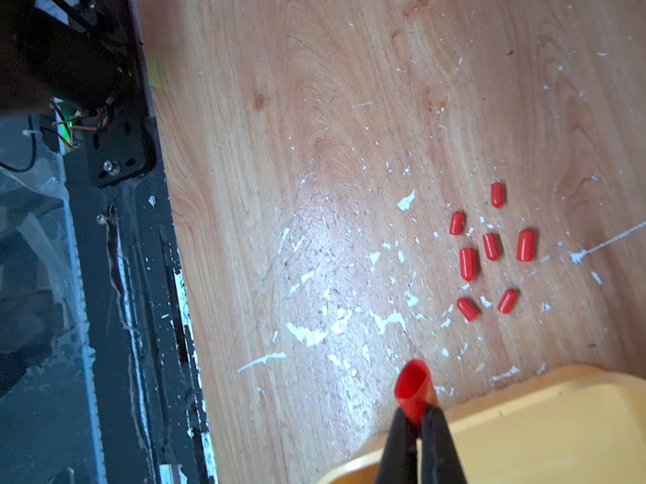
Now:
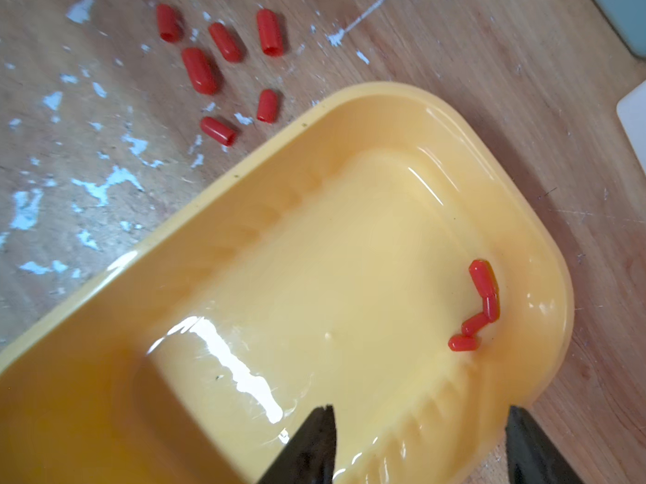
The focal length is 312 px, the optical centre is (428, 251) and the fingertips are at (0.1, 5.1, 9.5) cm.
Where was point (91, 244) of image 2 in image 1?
[367, 357]
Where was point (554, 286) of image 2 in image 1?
out of view
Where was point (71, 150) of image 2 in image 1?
[374, 291]
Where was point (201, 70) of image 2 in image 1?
[470, 265]
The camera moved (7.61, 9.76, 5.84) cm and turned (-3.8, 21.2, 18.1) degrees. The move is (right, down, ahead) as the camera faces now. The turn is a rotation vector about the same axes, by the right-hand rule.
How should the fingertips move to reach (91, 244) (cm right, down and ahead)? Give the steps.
Match in image 1: (367, 357)
Lens distortion: small
With the camera's turn undone = (367, 357) rotated by (3.8, -21.2, -18.1) degrees = (276, 381)
Disparity in x = 276 - 91 = 185 px
Pixels from centre = 276 - 428 = -152 px
Depth = (focal length * move right - pixels from centre * move ahead) / disparity = (312 * 7.61 - (-152) * 5.84) / 185 = (2374.32 - (-887.68)) / 185 = 3262 / 185 = 17.6 cm
Right of the camera = (x - centre x) * depth / focal length = (91 - 428) * 17.6 / 312 = -19.0 cm
Down from the camera = (y - centre y) * depth / focal length = (244 - 251) * 17.6 / 312 = -0.4 cm
From the fingertips = (right, down, depth) - fingertips = (-19.0, -0.4, 17.6) - (0.1, 5.1, 9.5) = (-19.1, -5.5, 8.1) cm
Would the fingertips close on that exact spot? no
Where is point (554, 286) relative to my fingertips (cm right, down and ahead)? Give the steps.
Match in image 1: out of view, so can't triangulate
Depth ~ 17.1 cm
Right of the camera = (x - centre x) * depth / focal length = (554 - 428) * 17.1 / 312 = 6.9 cm
Down from the camera = (y - centre y) * depth / focal length = (286 - 251) * 17.1 / 312 = 1.9 cm
From the fingertips = (right, down, depth) - fingertips = (6.9, 1.9, 17.1) - (0.1, 5.1, 9.5) = (6.8, -3.2, 7.6) cm
Would the fingertips close on that exact spot? no
